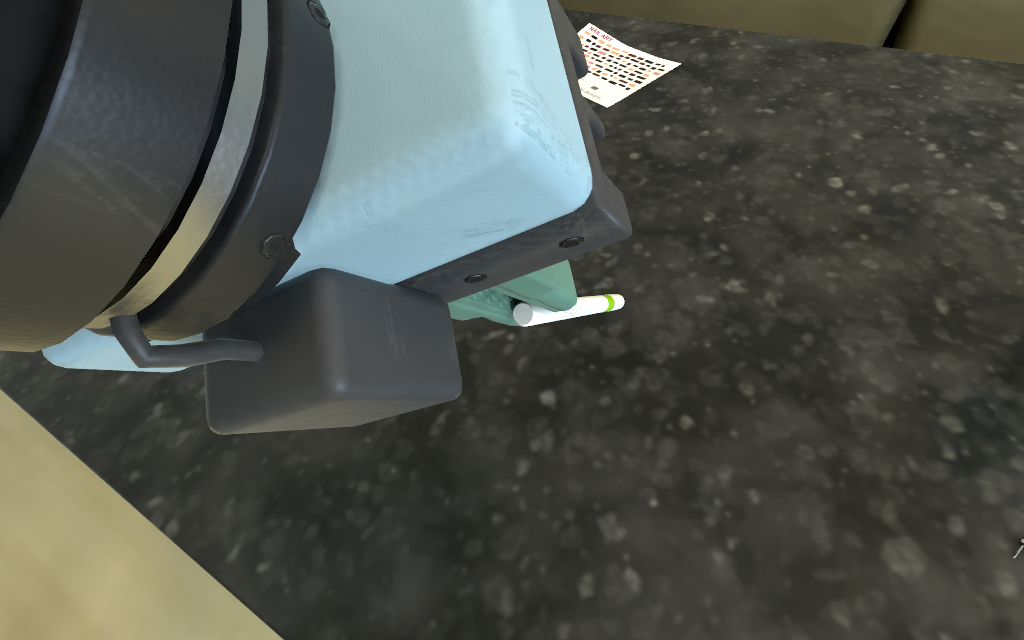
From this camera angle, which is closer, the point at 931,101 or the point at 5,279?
the point at 5,279

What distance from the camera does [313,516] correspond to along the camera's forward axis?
29.1 centimetres

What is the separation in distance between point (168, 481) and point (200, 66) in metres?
0.339

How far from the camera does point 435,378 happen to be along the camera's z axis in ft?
0.322

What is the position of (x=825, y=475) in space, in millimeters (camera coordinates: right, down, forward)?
(164, 81, 275)

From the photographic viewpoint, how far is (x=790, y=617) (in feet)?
0.778

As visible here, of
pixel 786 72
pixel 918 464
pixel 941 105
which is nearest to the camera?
pixel 918 464

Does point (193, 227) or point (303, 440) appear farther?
point (303, 440)

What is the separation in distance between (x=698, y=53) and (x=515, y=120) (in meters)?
0.617

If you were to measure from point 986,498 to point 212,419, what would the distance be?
340 millimetres

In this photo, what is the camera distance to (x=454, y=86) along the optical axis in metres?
0.062

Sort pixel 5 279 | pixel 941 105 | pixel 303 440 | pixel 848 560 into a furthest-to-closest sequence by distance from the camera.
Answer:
pixel 941 105, pixel 303 440, pixel 848 560, pixel 5 279

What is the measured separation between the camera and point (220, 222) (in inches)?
2.54

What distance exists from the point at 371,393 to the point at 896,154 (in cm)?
50.8

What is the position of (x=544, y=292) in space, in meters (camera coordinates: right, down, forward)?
(0.010, -0.009, 0.166)

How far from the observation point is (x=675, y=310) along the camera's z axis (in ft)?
1.164

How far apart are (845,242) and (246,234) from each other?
16.37 inches

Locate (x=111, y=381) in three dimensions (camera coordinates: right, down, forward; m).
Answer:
(-0.282, 0.043, 0.370)

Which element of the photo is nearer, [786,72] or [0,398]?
[786,72]

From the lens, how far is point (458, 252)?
0.087 m

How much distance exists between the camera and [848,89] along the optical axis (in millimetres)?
500

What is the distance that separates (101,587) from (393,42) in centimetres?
95.1

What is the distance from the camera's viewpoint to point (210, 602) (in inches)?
27.54
